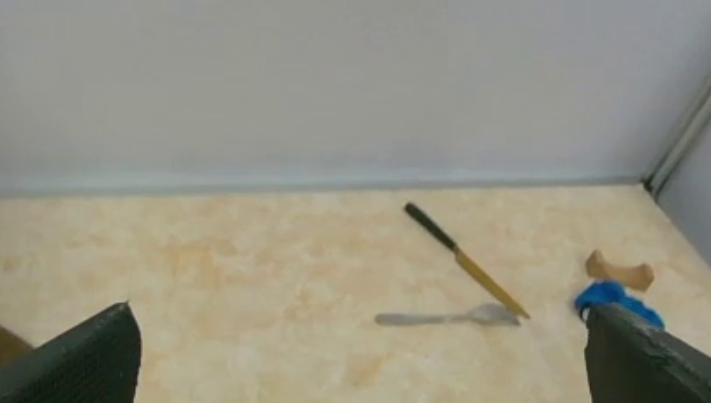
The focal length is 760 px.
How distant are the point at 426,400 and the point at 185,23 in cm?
42.4

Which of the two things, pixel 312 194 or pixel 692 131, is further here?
pixel 692 131

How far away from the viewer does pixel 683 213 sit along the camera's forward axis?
3.646ft

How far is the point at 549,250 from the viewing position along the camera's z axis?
0.934 metres

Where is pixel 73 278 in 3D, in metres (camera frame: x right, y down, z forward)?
(-0.262, 0.072, 0.705)

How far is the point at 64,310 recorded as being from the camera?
67.7 cm

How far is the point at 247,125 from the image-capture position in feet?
2.733

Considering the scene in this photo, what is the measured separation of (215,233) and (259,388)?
0.196 metres

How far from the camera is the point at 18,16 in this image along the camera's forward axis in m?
0.672

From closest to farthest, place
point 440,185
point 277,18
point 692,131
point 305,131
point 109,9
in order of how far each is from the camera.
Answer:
point 109,9, point 277,18, point 305,131, point 440,185, point 692,131

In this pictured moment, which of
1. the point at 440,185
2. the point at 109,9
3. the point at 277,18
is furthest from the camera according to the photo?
the point at 440,185

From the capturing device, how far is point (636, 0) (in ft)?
2.967

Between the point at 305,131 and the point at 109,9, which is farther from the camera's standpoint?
the point at 305,131

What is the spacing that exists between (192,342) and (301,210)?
0.750ft

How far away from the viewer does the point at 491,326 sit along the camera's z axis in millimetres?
806

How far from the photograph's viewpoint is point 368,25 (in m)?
0.800

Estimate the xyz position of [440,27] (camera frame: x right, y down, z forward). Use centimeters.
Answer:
(9.3, -18.9, 83.4)

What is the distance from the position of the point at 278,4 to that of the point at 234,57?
0.071 meters

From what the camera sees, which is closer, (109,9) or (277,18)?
(109,9)

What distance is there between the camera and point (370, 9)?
787 millimetres

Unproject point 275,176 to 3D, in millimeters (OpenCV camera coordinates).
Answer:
(-93, -28, 890)

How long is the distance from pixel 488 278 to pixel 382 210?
149 mm

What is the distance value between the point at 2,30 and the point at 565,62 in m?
0.626
